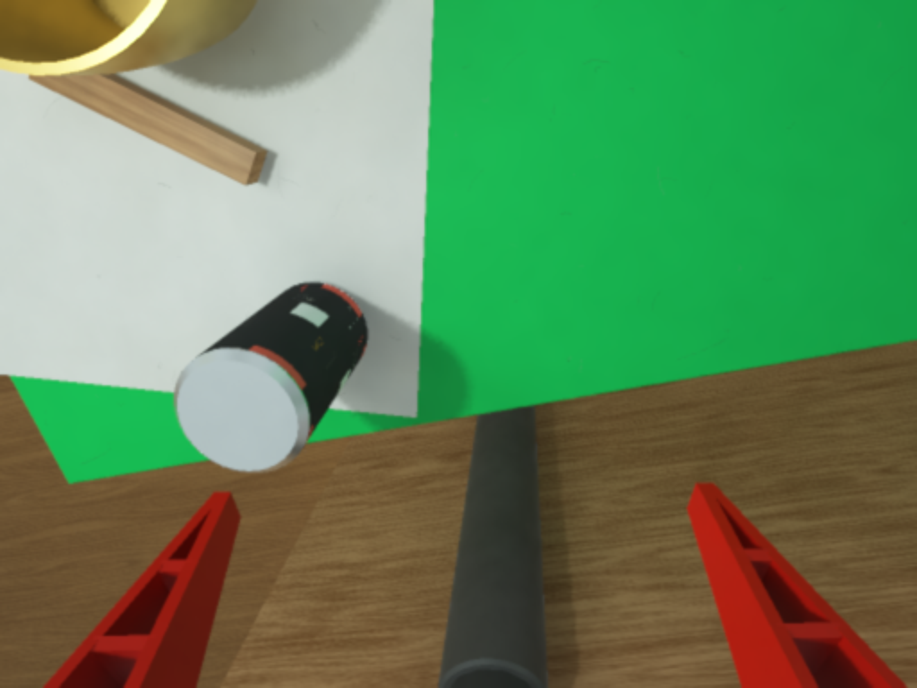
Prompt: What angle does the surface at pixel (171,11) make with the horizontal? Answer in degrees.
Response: 89°.

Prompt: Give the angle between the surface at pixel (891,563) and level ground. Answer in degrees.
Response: 90°.

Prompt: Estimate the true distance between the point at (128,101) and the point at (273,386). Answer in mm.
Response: 196mm.

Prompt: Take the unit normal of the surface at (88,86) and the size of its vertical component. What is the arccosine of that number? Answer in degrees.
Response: 0°.

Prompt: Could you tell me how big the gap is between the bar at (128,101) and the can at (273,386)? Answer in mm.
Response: 65mm.

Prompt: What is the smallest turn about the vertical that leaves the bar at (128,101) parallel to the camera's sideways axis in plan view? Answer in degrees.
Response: 26°.

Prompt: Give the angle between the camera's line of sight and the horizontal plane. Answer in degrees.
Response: 68°.

